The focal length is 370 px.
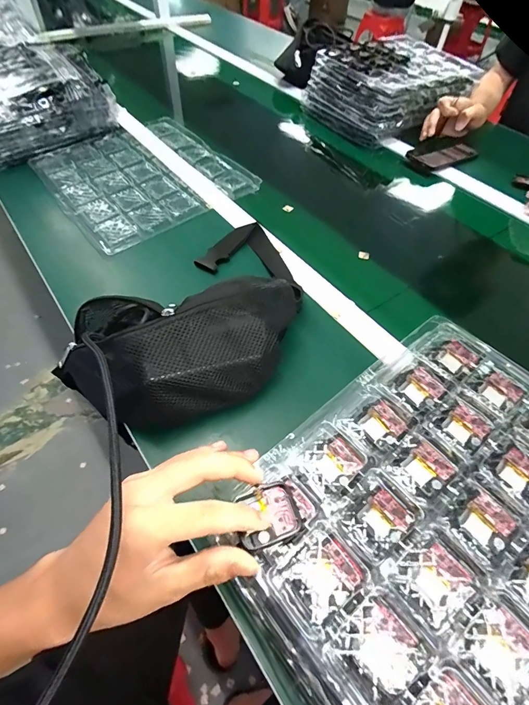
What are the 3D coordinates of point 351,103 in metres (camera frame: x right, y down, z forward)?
(0.190, -0.545, 0.801)

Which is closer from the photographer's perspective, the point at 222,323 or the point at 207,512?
the point at 207,512

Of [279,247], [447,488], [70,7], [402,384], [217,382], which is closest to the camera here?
[447,488]

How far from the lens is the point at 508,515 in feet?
0.875

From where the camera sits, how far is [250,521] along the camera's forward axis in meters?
0.236

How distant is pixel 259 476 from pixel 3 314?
1.475 meters

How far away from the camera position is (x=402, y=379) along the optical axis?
340mm

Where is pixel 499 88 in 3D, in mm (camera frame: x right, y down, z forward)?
(594, -667, 926)

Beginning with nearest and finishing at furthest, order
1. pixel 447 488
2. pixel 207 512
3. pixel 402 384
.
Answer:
pixel 207 512, pixel 447 488, pixel 402 384

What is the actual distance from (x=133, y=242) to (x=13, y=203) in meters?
0.400

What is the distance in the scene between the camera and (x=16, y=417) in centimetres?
114.6

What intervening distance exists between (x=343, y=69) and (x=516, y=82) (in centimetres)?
47.2

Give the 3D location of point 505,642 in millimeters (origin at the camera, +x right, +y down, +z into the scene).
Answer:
(143, 172, 217)

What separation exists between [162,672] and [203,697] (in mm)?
442

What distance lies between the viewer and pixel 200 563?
0.734 ft

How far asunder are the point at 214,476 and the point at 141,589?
0.075m

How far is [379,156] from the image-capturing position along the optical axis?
83.8 cm

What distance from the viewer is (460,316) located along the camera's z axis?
118.5 centimetres

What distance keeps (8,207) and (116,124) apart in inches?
11.42

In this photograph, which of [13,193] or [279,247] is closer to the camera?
[279,247]

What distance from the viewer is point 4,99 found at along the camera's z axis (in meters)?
0.675

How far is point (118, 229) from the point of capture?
1.961 feet

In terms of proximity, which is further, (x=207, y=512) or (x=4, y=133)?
(x=4, y=133)
